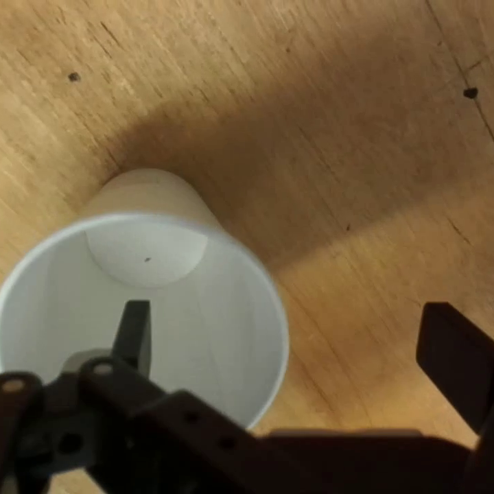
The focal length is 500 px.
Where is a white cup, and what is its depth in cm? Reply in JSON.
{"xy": [169, 291], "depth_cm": 24.9}
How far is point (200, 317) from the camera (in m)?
0.22
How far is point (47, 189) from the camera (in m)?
0.24
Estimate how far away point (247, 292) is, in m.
0.18
